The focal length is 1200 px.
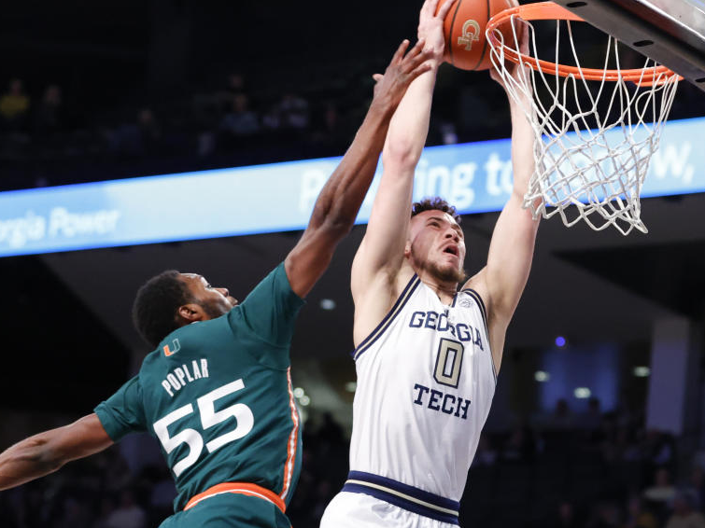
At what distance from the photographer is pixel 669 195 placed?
1173 centimetres

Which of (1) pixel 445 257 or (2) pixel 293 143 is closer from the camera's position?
(1) pixel 445 257

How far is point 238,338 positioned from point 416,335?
615mm

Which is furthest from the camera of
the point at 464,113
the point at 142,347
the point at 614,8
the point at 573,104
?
the point at 142,347

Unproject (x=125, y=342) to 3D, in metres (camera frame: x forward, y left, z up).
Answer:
(19.68, 3.73, -1.30)

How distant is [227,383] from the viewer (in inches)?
154

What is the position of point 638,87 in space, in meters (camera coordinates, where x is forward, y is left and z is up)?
(4.50, -1.06, 0.66)

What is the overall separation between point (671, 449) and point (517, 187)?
35.5 feet

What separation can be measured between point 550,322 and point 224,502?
565 inches

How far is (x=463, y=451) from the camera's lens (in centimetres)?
369

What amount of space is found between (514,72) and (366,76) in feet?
42.2

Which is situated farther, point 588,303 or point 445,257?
point 588,303

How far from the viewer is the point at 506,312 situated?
3.98 meters

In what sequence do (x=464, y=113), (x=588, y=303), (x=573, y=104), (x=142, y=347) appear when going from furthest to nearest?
1. (x=142, y=347)
2. (x=588, y=303)
3. (x=464, y=113)
4. (x=573, y=104)

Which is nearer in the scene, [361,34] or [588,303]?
[588,303]

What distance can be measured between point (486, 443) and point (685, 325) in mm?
3439

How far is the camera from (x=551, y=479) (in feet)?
45.8

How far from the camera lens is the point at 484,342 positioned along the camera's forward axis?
150 inches

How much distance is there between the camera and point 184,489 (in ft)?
12.8

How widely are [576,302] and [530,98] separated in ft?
41.7

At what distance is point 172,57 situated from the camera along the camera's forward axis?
2126cm

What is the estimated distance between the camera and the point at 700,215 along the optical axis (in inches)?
514

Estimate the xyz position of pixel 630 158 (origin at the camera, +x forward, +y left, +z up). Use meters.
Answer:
(4.21, -0.96, 0.37)
